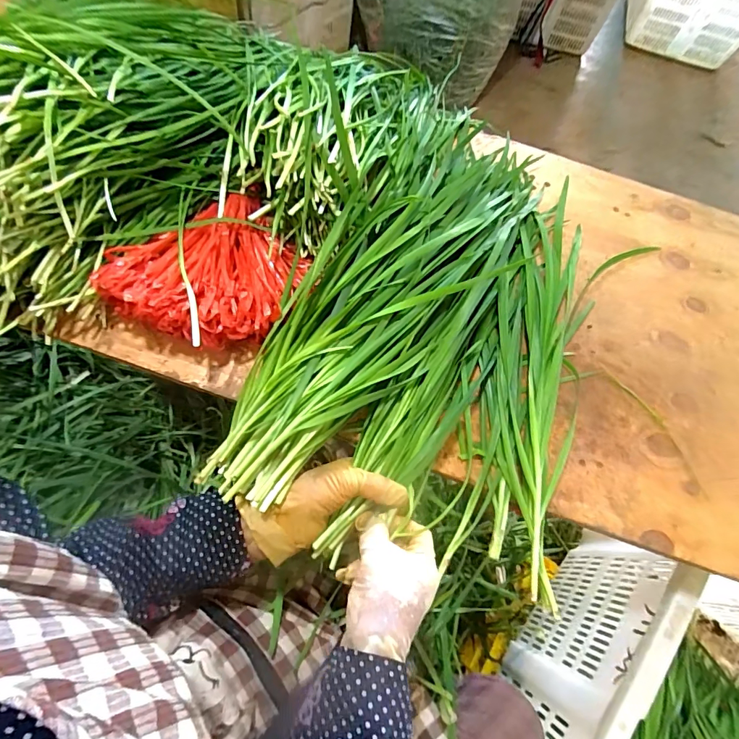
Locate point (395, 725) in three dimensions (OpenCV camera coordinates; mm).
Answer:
(17, 223, 263)

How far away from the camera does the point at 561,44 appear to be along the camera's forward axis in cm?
168.7

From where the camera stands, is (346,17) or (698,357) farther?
(346,17)

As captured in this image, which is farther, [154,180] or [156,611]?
[154,180]

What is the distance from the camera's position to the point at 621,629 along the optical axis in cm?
52.3

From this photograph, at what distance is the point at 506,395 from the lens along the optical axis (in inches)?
16.63

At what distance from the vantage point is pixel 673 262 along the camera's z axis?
525 mm

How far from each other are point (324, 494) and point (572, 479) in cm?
24.7

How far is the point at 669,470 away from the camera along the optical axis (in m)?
0.43

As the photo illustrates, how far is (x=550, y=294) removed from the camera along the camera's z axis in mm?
462

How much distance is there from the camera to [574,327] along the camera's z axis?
0.47 metres

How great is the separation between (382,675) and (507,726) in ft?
1.01

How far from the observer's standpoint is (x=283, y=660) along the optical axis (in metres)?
0.39

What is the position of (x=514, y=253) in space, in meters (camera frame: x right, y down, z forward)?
(0.172, -0.138, 0.498)

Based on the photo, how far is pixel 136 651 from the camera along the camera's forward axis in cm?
24.6

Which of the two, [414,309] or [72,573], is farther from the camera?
[414,309]

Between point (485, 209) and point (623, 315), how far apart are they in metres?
0.20

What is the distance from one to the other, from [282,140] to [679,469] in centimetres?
53.7

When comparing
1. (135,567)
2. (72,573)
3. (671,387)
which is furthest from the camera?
(671,387)

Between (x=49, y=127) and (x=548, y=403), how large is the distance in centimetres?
50.4

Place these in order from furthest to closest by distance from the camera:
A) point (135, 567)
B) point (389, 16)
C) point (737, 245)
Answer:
point (389, 16)
point (737, 245)
point (135, 567)

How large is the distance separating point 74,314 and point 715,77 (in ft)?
8.24

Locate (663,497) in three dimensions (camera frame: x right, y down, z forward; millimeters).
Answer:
(291, 127, 416)
